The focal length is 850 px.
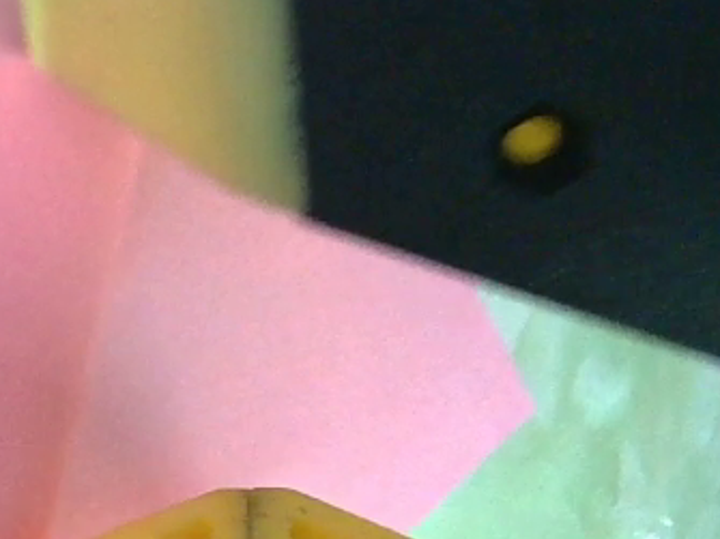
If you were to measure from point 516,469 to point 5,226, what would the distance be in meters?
0.12

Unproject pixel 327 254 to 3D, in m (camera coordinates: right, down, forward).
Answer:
(-0.005, -0.002, 0.118)

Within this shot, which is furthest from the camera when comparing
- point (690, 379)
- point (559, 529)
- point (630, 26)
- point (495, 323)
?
point (690, 379)

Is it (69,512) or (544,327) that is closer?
(69,512)

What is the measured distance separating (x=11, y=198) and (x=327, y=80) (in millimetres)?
44

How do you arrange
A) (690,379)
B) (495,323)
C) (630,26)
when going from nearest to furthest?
(630,26) → (495,323) → (690,379)

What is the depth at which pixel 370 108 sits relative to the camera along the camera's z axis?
2.11 inches

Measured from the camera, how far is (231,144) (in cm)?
5.7

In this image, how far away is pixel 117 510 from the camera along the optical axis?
0.324 feet

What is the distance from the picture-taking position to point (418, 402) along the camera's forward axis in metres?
0.14

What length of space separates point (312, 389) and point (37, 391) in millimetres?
43

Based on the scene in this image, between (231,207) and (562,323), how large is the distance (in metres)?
0.09

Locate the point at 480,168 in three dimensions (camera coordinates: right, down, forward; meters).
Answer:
(0.007, -0.006, 0.054)

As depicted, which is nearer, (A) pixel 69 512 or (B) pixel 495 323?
(A) pixel 69 512

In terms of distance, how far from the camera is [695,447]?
0.23 meters

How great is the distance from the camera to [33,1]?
7.5 centimetres

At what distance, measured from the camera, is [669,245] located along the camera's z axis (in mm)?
54

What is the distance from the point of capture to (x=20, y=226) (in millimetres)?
83

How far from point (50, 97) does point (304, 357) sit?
5.2cm

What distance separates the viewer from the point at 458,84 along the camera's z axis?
52 millimetres

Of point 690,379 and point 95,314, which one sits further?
point 690,379

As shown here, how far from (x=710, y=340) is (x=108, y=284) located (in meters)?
0.06

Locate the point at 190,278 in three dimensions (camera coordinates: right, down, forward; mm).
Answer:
(-21, 1, 101)
